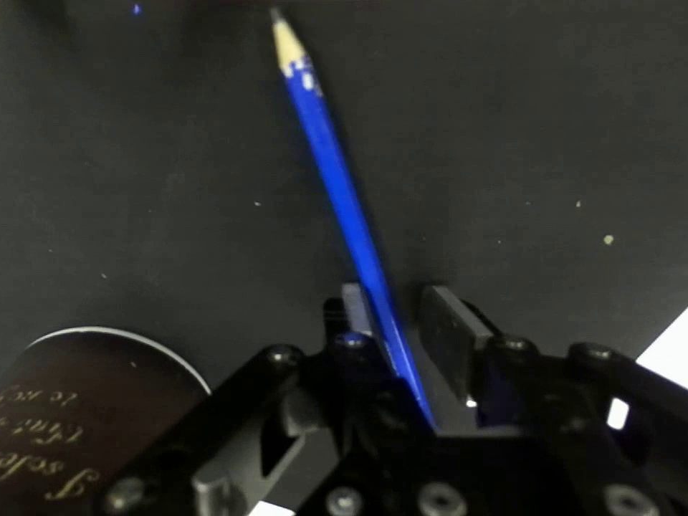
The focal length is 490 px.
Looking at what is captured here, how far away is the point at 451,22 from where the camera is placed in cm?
13.1

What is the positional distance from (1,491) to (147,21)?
125 mm

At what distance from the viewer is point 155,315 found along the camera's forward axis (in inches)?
6.77

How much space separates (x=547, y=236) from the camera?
16.0cm

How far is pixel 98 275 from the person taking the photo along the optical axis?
0.537 feet

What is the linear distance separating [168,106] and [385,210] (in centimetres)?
7.2

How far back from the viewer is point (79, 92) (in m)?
0.135

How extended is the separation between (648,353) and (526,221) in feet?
0.249

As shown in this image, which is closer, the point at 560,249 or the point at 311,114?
the point at 311,114

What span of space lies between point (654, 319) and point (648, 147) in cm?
6.2

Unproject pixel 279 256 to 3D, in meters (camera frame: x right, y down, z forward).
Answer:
(-0.022, 0.000, 0.162)

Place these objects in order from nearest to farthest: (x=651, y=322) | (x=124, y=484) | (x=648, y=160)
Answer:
(x=124, y=484), (x=648, y=160), (x=651, y=322)

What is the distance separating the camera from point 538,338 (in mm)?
179

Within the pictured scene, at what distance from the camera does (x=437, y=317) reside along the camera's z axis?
15.4 centimetres

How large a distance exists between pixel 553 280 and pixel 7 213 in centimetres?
18.1

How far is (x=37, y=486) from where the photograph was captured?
0.385 feet

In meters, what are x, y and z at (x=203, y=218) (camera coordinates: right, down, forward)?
(-0.045, -0.013, 0.155)

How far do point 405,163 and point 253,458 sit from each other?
0.092m

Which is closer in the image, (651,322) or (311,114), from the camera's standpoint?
(311,114)

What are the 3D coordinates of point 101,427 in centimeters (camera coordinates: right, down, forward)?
(-7.1, 5.0, 13.8)

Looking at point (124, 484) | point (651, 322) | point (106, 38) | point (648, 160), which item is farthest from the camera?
point (651, 322)

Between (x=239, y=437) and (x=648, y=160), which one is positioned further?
(x=648, y=160)

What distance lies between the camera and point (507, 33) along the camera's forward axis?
132mm
